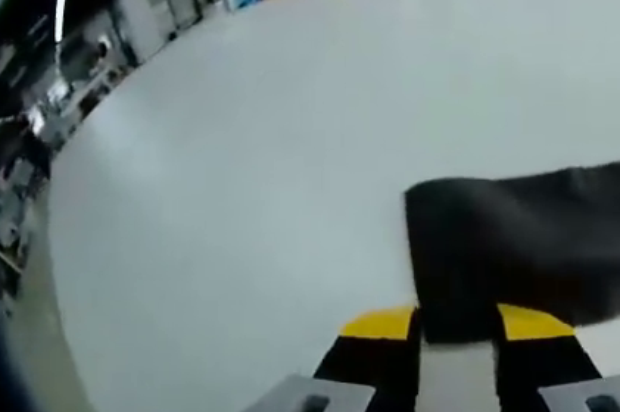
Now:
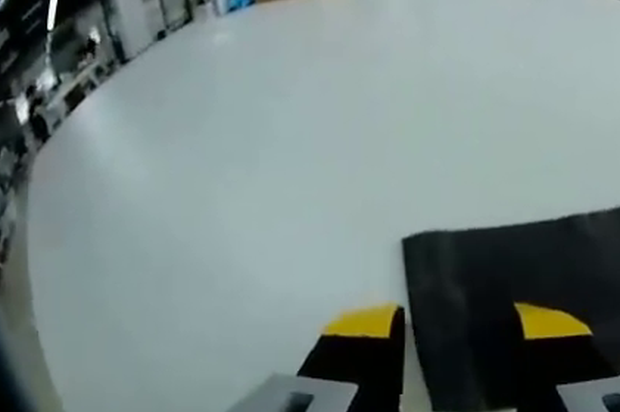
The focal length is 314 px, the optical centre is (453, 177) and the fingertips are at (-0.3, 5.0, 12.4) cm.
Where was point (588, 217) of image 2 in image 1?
[581, 171]
